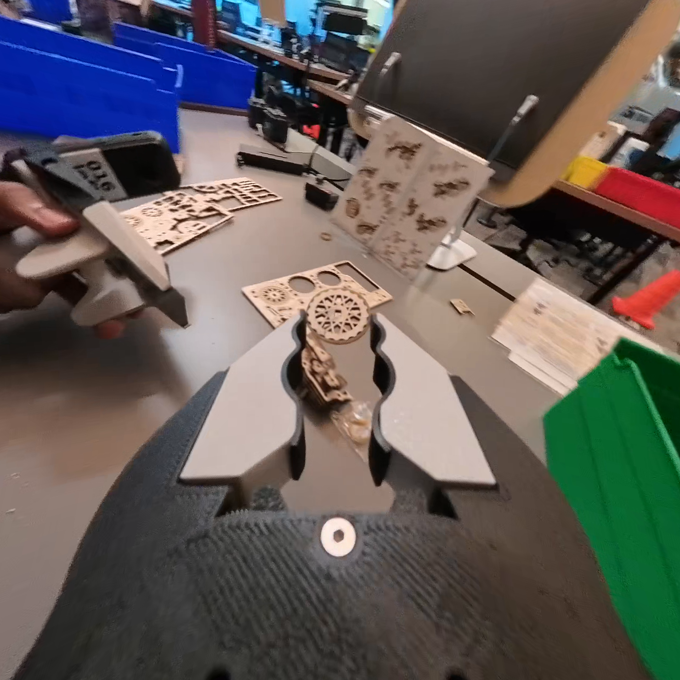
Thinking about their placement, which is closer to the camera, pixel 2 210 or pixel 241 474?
pixel 241 474

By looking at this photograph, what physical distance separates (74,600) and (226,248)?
0.363m

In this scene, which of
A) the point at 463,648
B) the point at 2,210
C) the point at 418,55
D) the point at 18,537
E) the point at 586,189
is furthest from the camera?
the point at 586,189

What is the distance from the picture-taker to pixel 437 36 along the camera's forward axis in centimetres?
38.5

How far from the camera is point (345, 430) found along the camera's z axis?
0.742ft

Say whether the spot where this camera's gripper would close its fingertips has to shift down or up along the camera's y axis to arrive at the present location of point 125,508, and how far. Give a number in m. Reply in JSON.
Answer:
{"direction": "down", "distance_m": 0.048}

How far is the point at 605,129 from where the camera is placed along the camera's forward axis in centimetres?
140.1

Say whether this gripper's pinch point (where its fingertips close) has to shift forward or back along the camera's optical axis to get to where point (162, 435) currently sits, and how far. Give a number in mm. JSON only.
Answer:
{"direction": "back", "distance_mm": 80}

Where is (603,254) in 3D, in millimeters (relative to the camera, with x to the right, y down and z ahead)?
(2984, -969, 3233)

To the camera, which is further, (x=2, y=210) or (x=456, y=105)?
(x=456, y=105)

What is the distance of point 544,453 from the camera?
26.1 centimetres

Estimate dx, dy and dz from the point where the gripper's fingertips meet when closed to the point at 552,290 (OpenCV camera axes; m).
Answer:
(0.388, -0.077, 0.369)

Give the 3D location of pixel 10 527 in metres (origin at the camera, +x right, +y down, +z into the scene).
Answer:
(-0.166, 0.094, 0.144)

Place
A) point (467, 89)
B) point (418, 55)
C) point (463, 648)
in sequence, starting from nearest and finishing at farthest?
point (463, 648) < point (467, 89) < point (418, 55)

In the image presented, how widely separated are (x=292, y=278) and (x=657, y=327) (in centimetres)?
338.4

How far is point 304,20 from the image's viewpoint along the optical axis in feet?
14.232

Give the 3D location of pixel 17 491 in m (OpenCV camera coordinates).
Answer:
(-0.173, 0.081, 0.154)

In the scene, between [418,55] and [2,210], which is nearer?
[2,210]

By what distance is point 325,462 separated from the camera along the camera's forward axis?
206 millimetres

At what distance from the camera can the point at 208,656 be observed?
3.8 centimetres

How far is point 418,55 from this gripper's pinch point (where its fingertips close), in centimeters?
46.7

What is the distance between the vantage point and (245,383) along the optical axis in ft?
0.291

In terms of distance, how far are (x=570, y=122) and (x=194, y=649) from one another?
486 millimetres

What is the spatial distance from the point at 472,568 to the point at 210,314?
0.280 metres

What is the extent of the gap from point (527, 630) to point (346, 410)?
20.2 centimetres

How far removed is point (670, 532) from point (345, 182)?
2.302 feet

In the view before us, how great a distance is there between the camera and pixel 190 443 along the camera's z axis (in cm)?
7.0
